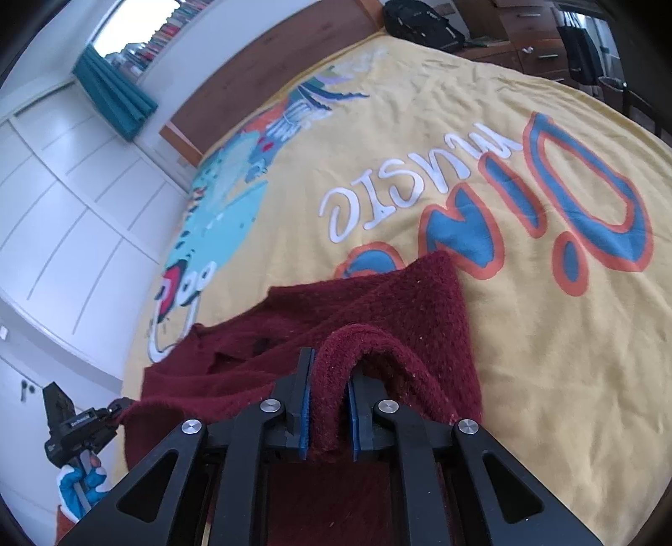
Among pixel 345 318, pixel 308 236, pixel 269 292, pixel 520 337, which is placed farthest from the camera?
pixel 308 236

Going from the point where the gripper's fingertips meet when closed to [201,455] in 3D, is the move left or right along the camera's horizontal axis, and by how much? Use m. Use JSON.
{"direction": "left", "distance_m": 0.038}

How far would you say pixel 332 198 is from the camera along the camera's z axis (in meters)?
0.357

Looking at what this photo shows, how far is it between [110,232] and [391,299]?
155.2 centimetres

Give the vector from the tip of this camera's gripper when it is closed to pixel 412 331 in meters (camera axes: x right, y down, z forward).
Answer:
(0.051, -0.008, 0.031)

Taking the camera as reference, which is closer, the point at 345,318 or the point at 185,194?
the point at 345,318

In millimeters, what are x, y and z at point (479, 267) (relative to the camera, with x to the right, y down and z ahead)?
(114, -15, 177)

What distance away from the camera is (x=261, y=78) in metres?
1.086

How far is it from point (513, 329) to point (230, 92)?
1.705 m

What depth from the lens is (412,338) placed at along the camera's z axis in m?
0.157

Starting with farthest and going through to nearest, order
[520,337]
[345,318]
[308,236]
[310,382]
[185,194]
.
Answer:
[185,194] > [308,236] > [345,318] > [520,337] > [310,382]

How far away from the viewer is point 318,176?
1.408 ft

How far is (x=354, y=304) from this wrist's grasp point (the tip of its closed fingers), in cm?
7.9

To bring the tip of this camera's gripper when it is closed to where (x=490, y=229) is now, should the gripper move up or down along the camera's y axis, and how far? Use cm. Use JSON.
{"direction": "up", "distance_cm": 8.5}

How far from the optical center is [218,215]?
0.682 metres

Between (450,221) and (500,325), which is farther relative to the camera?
(450,221)

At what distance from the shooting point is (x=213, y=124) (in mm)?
1279

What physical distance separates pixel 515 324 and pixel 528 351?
0.021 metres

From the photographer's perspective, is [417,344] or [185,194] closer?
[417,344]

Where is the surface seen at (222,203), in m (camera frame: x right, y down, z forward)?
(-0.337, -0.259, 0.728)

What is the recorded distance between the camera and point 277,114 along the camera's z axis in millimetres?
962

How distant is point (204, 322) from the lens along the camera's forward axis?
1.270 feet

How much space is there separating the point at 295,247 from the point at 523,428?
32.0 centimetres

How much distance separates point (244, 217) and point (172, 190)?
153.7cm

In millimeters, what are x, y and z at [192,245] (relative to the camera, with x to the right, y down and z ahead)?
(-405, -121, 679)

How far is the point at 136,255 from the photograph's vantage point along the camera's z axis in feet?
3.813

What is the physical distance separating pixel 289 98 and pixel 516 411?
1315 millimetres
